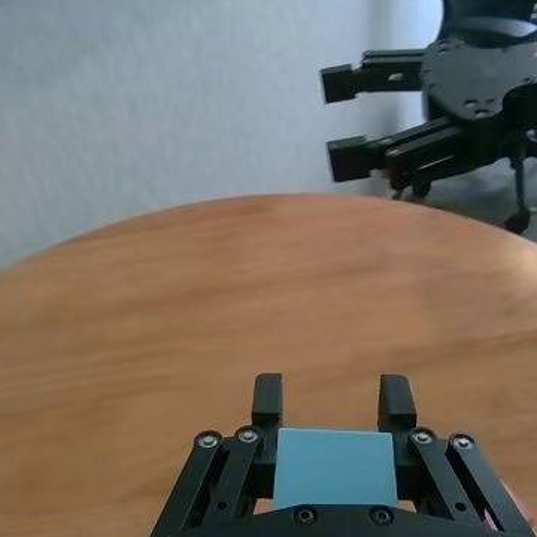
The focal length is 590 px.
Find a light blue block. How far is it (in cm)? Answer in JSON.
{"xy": [325, 467], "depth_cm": 13.0}
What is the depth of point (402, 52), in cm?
32.2
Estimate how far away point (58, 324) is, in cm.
44.3
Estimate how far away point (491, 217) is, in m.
1.786
